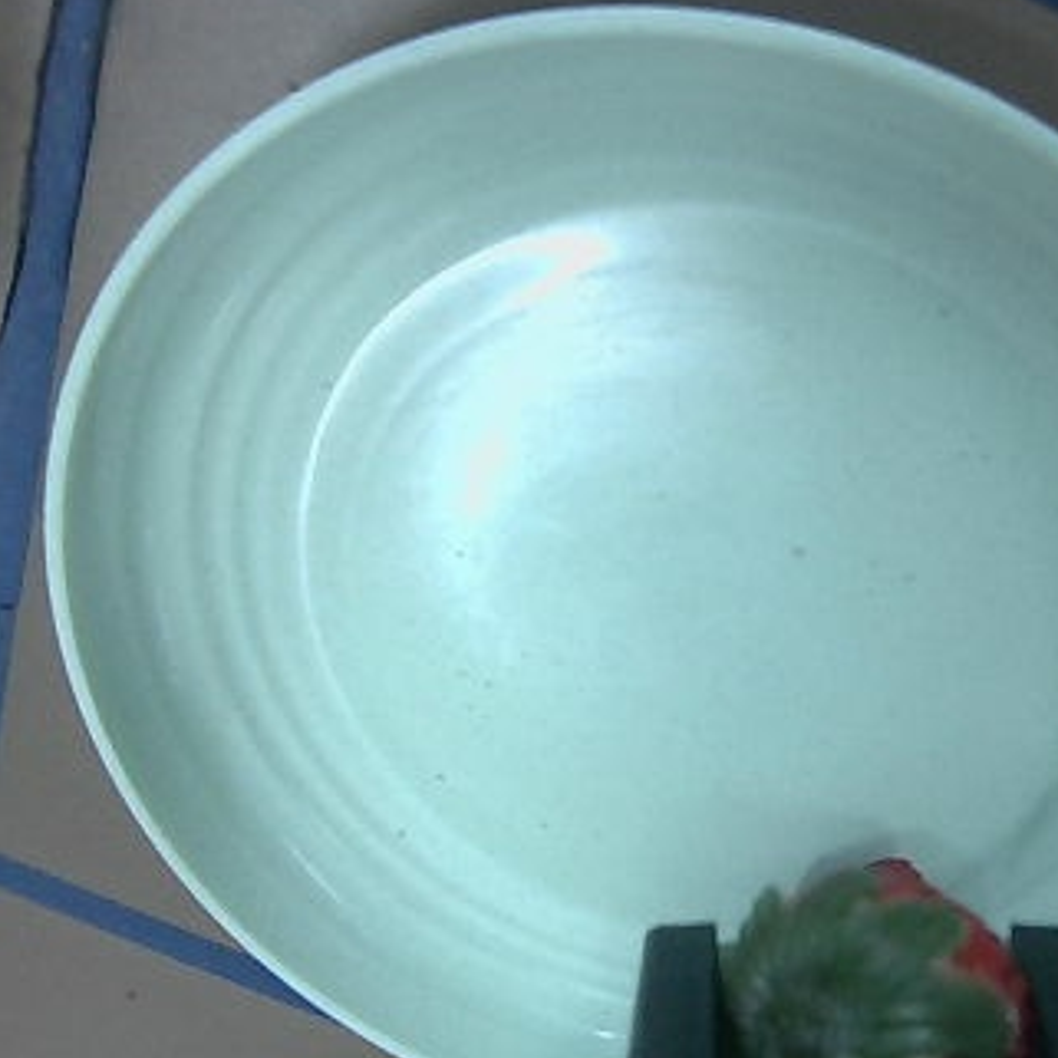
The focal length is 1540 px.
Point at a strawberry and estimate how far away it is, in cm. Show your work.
Position in the image: (875, 1000)
Endpoints: (735, 1046), (1025, 1034)
Apparent span = sqrt((1025 - 735)**2 + (1046 - 1034)**2) = 290 px
Physical span ~ 2.5 cm
Distance from the camera = focal length * physical span / apparent span = 1540 * 2.5 / 290 = 13.3 cm
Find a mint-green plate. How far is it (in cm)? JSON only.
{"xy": [654, 459], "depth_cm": 23.3}
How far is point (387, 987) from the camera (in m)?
0.281
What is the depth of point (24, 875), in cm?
31.2
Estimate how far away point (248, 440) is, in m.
0.235
